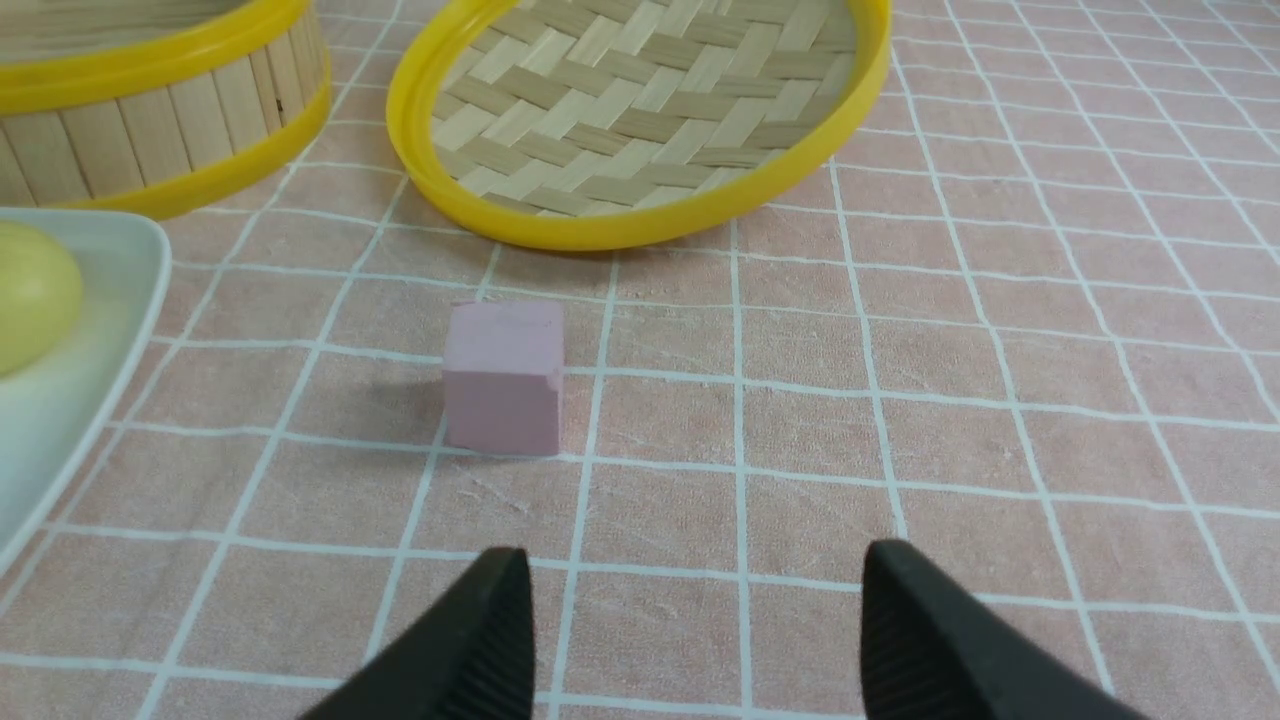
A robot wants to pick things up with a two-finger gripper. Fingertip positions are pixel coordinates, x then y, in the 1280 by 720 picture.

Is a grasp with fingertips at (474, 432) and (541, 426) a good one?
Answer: No

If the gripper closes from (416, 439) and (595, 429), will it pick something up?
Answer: Yes

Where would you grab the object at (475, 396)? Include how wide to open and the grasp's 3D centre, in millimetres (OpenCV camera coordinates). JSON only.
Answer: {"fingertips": [[421, 394], [597, 398]], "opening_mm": 56, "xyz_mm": [-48, 6, 292]}

